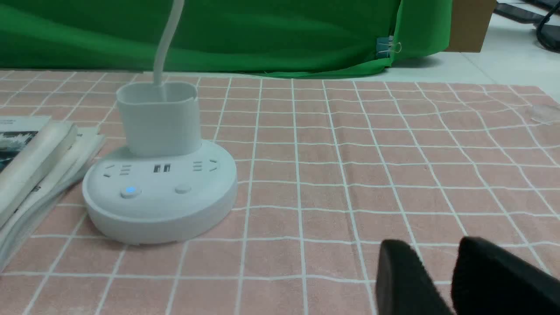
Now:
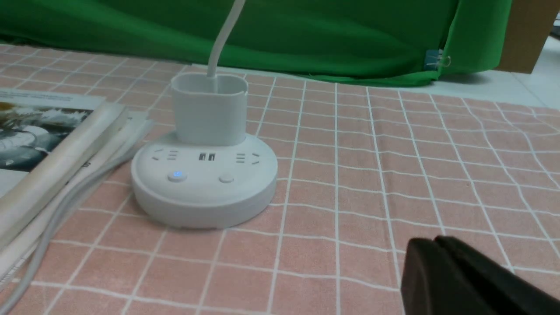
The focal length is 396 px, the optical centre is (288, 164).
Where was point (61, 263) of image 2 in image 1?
[15, 296]
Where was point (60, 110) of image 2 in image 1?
[2, 134]
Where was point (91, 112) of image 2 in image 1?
[36, 133]
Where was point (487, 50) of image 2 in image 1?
[435, 33]
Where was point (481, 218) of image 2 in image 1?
[441, 200]
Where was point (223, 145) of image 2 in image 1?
[178, 154]
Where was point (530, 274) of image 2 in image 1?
hidden
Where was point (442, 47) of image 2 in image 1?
[392, 34]
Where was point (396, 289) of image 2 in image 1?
[362, 281]
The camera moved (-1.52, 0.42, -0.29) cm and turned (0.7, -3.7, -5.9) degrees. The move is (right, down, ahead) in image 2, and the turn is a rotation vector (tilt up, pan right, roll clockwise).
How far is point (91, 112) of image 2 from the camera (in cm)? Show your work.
Same point in image 1: (36, 133)
Lens distortion: small
Without the rotation = (36, 133) rotated by (-0.7, 3.7, 5.9) degrees = (75, 115)
Parallax in x = 75 - 91 = -16 px
Pixels from centre = 75 - 288 = -213 px
Depth = (focal length · move right - pixels from centre · move ahead) / parallax = (396 · (-1.52) - (-213) · (-0.29)) / (-16) = (-601.92 - 61.77) / (-16) = -663.69 / (-16) = 41.5 cm
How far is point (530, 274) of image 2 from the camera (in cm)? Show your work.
Same point in image 1: hidden, so can't triangulate
Depth ≈ 32.9 cm
